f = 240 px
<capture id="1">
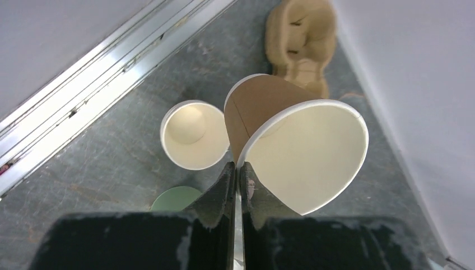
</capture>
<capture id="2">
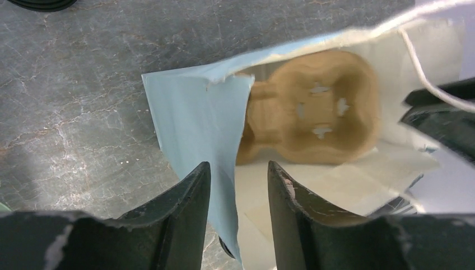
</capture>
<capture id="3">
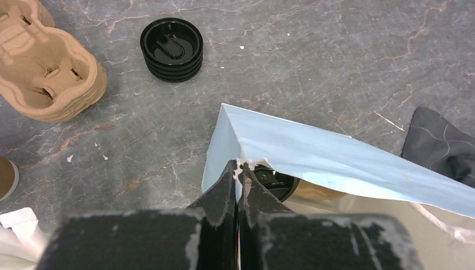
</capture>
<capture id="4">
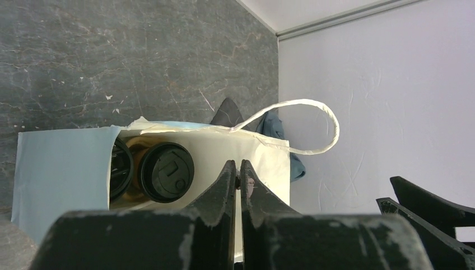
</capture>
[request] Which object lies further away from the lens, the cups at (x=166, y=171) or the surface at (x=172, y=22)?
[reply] The surface at (x=172, y=22).
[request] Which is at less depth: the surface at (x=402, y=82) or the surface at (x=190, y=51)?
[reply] The surface at (x=190, y=51).
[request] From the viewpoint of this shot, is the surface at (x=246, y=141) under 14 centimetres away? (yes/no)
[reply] No.
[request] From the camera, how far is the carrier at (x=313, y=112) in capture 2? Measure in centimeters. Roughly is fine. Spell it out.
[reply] Twenty-four centimetres.
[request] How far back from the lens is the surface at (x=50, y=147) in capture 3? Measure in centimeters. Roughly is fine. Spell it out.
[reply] Thirty-four centimetres.
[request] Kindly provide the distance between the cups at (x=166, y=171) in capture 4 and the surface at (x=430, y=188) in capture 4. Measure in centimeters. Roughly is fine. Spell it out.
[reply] Seventy centimetres.
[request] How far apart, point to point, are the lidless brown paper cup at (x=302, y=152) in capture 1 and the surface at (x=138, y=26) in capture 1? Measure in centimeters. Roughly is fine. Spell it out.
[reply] Thirty-three centimetres.
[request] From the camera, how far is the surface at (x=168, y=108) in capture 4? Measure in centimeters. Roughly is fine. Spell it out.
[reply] Forty-nine centimetres.
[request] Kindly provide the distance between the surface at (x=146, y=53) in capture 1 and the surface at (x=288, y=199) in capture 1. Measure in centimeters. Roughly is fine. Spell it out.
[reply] Thirty-three centimetres.
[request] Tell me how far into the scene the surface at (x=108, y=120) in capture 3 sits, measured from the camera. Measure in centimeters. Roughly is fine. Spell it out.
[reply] Thirty-seven centimetres.
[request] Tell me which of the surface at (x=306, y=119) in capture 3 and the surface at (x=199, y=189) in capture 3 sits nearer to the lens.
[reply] The surface at (x=199, y=189) in capture 3.
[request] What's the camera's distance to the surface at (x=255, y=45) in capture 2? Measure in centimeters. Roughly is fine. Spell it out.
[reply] Forty-one centimetres.
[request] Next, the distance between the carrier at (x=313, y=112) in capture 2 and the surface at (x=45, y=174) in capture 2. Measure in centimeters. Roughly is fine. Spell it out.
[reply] Thirty-three centimetres.
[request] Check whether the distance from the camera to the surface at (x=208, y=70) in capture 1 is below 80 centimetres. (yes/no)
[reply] Yes.
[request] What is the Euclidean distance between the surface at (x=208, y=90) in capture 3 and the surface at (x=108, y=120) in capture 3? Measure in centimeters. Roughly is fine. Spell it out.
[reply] Sixteen centimetres.
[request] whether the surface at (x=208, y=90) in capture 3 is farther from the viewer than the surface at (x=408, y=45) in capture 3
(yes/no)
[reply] No.
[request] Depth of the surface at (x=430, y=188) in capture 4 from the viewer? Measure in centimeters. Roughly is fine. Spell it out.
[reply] Sixty-five centimetres.
